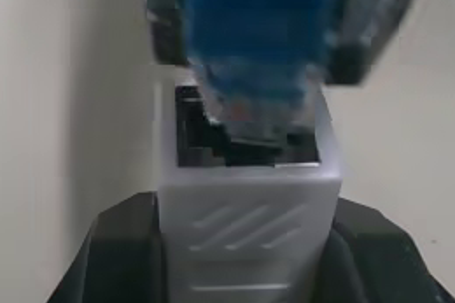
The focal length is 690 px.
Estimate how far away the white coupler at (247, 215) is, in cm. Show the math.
True size ~ 2.0 cm
Edges: (158, 210), (331, 221)
Size in pixels = sqrt((331 - 158)**2 + (221 - 210)**2) = 173 px
Depth = focal length * true size / size in pixels = 690 * 2.0 / 173 = 8.0 cm
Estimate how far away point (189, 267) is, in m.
0.084
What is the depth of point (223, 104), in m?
0.067
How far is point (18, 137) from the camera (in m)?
0.133
